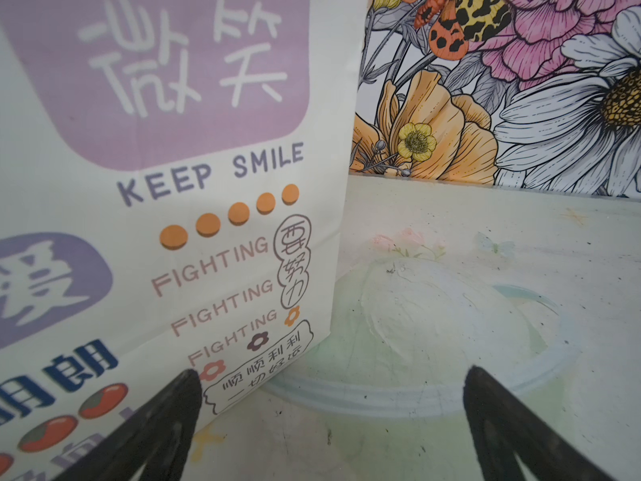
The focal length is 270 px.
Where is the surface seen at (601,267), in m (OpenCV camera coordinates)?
(0.303, 0.027, 0.275)

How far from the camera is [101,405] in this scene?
111mm

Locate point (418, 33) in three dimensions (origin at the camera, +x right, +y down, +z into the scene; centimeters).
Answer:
(12.5, -24.5, 32.7)

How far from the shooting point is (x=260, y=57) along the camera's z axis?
0.271 ft

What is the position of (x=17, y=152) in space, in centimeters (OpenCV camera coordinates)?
(-6.9, -1.9, 6.5)

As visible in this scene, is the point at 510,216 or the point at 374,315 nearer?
the point at 374,315

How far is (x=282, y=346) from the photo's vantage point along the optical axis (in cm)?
17.8

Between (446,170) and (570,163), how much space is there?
178 mm

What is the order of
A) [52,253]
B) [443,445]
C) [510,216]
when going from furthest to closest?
1. [510,216]
2. [443,445]
3. [52,253]

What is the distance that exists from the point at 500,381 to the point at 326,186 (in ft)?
0.633

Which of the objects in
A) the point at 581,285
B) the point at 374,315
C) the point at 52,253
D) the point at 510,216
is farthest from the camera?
the point at 510,216

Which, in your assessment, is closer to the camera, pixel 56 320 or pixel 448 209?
pixel 56 320

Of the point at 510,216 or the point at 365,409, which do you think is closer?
the point at 365,409

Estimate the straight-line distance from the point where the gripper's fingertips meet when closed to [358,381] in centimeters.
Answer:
11.7

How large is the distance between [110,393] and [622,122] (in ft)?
1.916

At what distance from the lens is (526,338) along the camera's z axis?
0.724 feet

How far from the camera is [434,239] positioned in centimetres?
30.9

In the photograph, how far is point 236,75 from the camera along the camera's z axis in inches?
3.21

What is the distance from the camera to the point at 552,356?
0.208 m

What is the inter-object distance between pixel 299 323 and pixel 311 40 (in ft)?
0.473

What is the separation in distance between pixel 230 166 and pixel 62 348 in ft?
0.249

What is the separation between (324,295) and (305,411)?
75mm

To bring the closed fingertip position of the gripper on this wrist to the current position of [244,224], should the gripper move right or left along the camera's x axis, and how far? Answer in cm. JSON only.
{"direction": "left", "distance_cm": 3.4}

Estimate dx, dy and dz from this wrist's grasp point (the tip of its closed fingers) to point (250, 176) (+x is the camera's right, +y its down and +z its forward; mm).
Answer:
(-30, -70, 6)

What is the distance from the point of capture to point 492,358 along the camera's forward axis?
0.209 metres

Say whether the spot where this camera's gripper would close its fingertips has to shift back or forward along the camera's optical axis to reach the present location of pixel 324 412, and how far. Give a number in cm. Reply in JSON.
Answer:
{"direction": "forward", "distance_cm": 9.1}

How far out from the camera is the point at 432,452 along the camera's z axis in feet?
0.554
